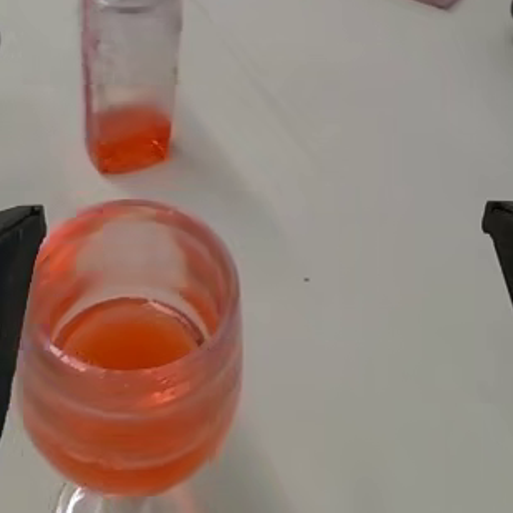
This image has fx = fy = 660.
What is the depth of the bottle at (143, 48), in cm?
39.2
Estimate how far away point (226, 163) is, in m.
0.46
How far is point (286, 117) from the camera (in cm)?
50.0
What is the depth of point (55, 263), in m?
0.18
